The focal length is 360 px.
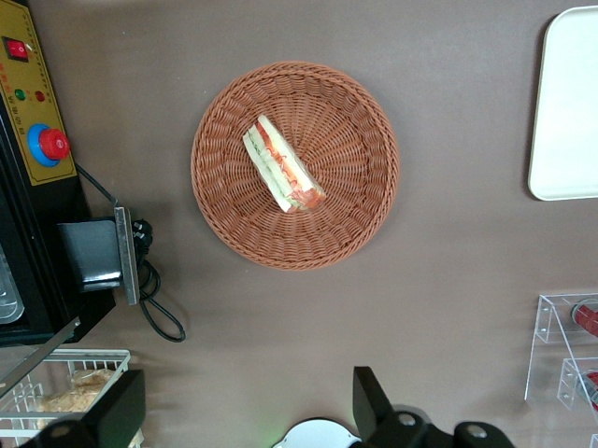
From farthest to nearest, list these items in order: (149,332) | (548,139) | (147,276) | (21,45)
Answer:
(149,332), (147,276), (548,139), (21,45)

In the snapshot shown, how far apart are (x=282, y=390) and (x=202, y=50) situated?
0.597 meters

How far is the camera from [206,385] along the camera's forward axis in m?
0.687

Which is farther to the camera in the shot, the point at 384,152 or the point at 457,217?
the point at 457,217

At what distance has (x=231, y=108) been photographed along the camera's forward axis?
1.644 ft

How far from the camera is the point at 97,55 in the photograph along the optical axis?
521 mm

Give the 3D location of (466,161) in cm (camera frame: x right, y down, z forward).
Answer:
(25.3, -10.4, 55.4)

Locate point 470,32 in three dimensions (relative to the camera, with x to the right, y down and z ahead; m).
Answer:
(0.235, -0.274, 0.502)

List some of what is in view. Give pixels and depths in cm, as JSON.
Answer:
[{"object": "basket", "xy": [354, 215], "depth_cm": 55.6}, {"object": "black box", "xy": [93, 254], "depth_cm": 54.0}, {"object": "sandwich", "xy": [282, 167], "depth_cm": 46.1}]

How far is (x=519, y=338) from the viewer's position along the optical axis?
0.642 m

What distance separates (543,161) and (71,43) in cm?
71.8

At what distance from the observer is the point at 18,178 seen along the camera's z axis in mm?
441

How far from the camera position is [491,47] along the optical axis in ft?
1.662

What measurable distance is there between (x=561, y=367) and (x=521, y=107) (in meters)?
0.473

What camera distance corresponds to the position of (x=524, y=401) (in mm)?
680

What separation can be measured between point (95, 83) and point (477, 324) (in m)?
0.732

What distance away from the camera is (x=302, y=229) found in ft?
1.885

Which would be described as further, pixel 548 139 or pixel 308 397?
pixel 308 397
